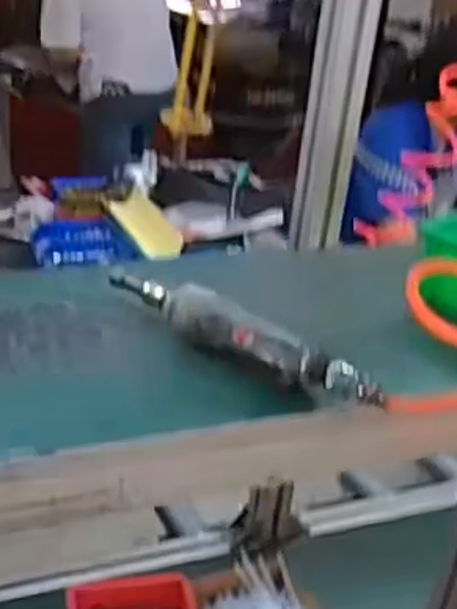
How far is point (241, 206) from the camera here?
6.283 ft

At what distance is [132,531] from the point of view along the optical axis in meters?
1.116

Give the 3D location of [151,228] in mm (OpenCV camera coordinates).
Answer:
(-153, -149, 1809)

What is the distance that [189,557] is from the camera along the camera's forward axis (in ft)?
3.570

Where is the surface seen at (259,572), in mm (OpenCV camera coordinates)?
(36, 309, 1019)

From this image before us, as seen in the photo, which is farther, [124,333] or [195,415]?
[124,333]

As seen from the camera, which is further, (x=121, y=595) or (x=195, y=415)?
(x=121, y=595)

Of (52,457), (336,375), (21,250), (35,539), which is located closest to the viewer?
(52,457)

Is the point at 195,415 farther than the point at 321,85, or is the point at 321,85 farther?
the point at 321,85

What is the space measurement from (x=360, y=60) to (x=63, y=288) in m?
0.363

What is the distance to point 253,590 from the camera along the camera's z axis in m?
1.003

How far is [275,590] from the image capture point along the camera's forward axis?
1003 millimetres

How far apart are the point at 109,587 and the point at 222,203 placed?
1.099 meters

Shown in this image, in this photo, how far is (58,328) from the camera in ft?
2.413

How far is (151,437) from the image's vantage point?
635mm

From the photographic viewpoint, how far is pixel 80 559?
1.075 metres

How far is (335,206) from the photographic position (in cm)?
96.7

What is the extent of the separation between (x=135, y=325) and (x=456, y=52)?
1.487m

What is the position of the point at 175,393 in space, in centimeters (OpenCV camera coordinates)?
(-4.1, 6.8, 68.4)

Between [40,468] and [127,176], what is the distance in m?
1.653

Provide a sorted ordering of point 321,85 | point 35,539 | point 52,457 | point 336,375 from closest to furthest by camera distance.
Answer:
point 52,457
point 336,375
point 321,85
point 35,539

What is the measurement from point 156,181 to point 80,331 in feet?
4.093

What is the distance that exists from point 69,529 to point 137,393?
0.440 m
